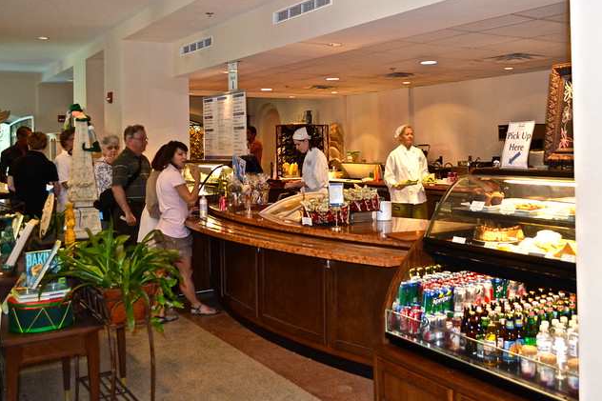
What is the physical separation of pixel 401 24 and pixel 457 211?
114 inches

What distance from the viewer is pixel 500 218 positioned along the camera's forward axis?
300cm

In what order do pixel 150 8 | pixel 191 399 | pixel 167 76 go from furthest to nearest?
pixel 167 76 → pixel 150 8 → pixel 191 399

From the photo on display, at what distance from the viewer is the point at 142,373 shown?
4.42 meters

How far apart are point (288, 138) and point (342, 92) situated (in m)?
1.56

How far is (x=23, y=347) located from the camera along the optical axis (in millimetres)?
2892

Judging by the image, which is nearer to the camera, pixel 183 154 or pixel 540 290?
pixel 540 290

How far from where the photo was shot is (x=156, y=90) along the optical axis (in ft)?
30.4

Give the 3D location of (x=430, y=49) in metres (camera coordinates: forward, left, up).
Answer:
(7.22, -1.45, 1.70)

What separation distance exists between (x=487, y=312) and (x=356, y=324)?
1.56m

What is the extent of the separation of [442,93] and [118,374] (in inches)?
344

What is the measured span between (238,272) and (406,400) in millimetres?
2769

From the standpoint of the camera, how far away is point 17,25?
9.17m

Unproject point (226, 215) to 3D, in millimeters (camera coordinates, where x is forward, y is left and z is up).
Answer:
(6062, 703, -143)

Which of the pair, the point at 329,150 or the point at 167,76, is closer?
the point at 167,76

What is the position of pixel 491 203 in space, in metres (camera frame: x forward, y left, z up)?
(3.07, -0.91, -0.01)

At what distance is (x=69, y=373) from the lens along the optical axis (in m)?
3.95

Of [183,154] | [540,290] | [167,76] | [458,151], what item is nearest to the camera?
[540,290]

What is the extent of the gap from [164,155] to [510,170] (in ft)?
10.9

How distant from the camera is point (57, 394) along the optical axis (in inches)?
161

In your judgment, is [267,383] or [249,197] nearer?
[267,383]

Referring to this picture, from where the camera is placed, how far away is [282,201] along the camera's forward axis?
567 centimetres

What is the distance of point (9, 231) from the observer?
4475mm
